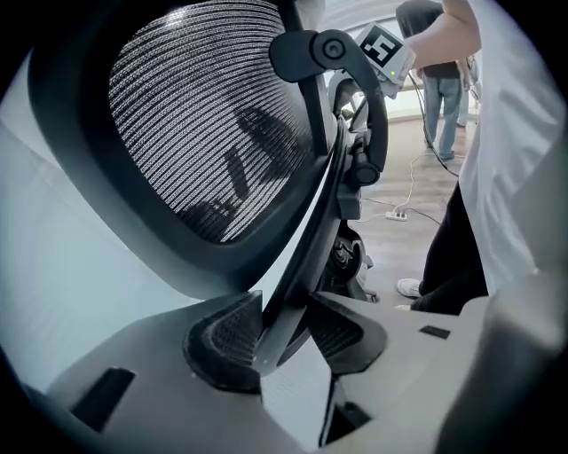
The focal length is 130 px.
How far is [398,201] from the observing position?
957 millimetres

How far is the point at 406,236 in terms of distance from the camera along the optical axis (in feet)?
2.61

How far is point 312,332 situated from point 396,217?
121.8 cm

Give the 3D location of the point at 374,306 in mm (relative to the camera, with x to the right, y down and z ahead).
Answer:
(52, 47, 62)

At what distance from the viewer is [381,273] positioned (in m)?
0.78

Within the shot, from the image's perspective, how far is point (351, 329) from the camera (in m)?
0.05

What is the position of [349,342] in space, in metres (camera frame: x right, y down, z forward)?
(0.034, 0.062, 0.053)

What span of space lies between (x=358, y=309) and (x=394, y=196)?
1.39 m

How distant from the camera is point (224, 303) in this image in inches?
2.60

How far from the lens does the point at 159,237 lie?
6.2cm

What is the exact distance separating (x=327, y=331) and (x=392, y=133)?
2.50 meters

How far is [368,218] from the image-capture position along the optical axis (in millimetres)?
1056

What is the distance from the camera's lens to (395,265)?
75.1 cm

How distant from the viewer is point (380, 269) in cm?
79.9

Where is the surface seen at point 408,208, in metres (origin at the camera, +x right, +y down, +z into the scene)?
(1.036, -0.143, 0.874)

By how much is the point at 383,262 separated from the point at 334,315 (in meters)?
1.03
